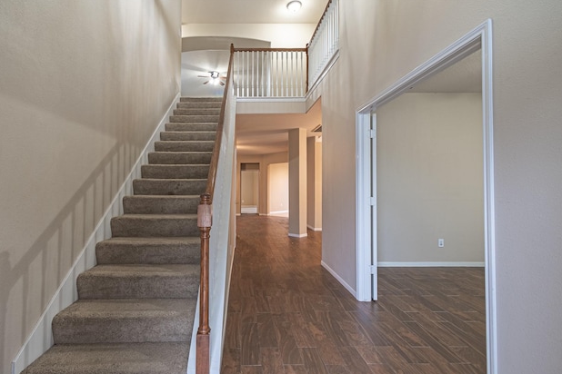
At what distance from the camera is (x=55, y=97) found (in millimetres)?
1960

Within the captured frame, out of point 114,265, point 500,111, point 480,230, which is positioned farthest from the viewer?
point 480,230

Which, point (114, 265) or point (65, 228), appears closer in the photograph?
point (65, 228)

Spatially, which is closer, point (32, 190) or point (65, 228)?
point (32, 190)

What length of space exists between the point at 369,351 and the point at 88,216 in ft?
7.98

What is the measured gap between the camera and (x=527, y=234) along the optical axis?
1.31 meters

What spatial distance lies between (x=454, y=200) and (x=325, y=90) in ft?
8.80

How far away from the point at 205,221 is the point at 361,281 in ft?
7.15

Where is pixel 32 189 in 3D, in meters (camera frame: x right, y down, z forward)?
(-1.45, 0.01, 1.75)

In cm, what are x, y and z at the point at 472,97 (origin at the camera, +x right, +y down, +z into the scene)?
(306, -143, 470)

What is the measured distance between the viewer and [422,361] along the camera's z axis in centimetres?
207

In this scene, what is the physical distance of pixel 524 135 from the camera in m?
1.33

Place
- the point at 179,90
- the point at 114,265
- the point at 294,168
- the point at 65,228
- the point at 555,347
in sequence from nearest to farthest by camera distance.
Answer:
the point at 555,347
the point at 65,228
the point at 114,265
the point at 179,90
the point at 294,168

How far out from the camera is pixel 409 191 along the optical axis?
186 inches

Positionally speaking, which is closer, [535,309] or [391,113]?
[535,309]

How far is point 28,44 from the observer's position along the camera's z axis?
1.73m

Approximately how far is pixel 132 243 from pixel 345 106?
2780mm

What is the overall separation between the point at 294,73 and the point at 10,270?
21.2 ft

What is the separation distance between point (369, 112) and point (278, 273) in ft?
8.17

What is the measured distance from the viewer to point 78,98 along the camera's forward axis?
225cm

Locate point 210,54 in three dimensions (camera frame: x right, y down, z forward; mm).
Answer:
(-1978, -3748, 8387)

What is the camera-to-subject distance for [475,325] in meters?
2.63

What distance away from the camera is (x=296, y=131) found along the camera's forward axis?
7.51 metres
